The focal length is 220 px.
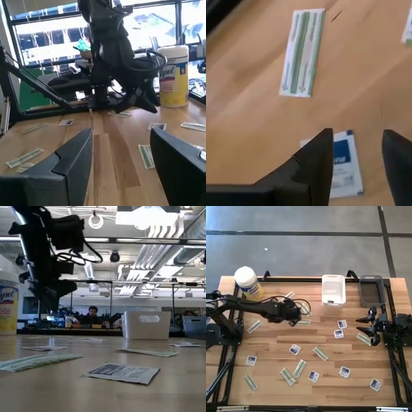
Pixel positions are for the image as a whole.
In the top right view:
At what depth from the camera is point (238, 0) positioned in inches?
10.69

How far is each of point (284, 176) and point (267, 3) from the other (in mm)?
232

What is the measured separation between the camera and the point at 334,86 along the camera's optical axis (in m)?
0.20

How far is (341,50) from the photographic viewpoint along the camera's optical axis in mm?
200

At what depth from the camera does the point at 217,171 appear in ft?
0.79

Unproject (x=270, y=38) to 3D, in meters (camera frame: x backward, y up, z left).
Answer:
(-0.240, 0.067, 0.039)

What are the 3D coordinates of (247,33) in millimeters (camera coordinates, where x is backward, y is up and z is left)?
(-257, 76, 66)

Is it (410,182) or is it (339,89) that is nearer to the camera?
(410,182)

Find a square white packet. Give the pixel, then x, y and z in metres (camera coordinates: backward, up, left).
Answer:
(341,164), at (-0.181, -0.050, -0.027)

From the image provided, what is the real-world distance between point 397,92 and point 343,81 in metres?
0.05

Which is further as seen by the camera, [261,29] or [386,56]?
[261,29]

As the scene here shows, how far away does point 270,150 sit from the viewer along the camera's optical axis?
215 millimetres

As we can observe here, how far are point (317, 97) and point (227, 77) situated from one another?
0.370 feet

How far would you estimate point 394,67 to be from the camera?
0.575 feet

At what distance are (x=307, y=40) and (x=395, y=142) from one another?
15.8 cm

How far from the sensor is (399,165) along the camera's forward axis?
0.263 feet

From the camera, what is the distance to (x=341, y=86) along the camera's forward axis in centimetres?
19.4

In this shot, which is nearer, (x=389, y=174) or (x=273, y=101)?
(x=389, y=174)
